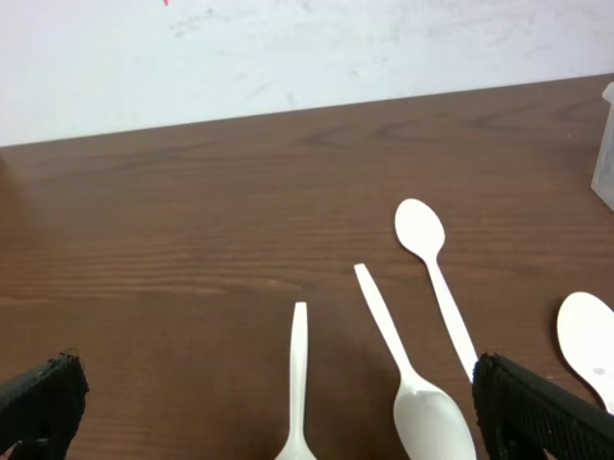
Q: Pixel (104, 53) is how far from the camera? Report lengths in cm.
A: approximately 52.5 cm
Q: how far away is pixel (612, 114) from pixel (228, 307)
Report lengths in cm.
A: approximately 32.9 cm
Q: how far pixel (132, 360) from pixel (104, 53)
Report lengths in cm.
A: approximately 42.9 cm
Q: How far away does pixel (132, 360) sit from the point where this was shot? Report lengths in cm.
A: approximately 28.7 cm
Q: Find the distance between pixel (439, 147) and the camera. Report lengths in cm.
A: approximately 47.1 cm
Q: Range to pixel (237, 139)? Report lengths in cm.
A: approximately 54.5 cm
